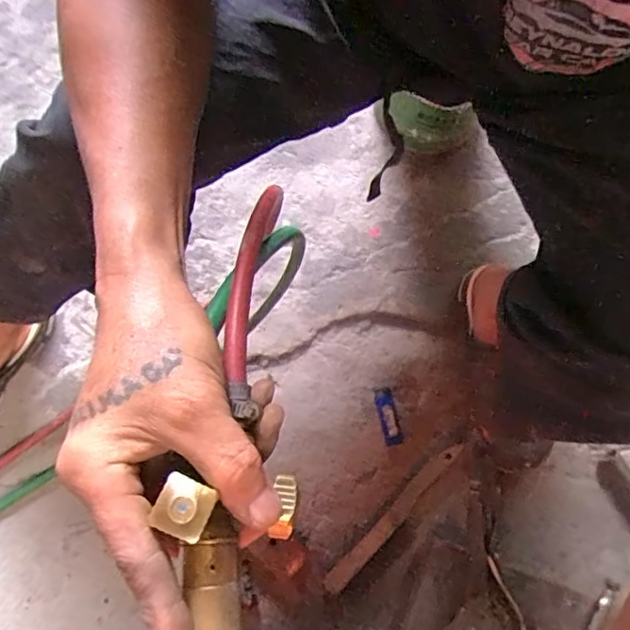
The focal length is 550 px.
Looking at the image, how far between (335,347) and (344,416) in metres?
0.095

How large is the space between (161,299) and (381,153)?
631mm

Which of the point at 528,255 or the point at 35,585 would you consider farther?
the point at 528,255

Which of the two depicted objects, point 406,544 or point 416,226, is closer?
point 406,544

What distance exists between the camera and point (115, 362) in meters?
0.232

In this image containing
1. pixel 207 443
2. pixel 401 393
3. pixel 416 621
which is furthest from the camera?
pixel 401 393

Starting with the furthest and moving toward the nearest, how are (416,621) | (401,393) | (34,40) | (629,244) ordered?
(34,40)
(401,393)
(416,621)
(629,244)

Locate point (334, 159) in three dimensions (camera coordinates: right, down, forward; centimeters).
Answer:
(2.9, -22.9, 81.1)

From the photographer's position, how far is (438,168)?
811mm

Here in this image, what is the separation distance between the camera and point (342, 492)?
0.711 meters

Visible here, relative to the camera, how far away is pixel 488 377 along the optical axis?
28.54 inches

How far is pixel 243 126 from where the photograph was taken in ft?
1.334

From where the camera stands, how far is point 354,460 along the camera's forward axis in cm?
72.3

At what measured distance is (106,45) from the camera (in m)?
0.296

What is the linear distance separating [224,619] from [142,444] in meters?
0.082

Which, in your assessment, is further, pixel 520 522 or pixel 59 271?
pixel 520 522

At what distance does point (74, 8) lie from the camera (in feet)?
1.002

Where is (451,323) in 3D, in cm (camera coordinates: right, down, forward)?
(18.9, 1.1, 76.2)

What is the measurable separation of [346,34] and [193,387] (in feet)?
1.118

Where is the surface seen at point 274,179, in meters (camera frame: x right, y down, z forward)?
(-0.059, -0.198, 0.802)

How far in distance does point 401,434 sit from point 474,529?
143mm

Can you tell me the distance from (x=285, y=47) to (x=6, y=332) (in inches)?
18.52

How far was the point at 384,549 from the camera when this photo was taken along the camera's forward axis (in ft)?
2.251
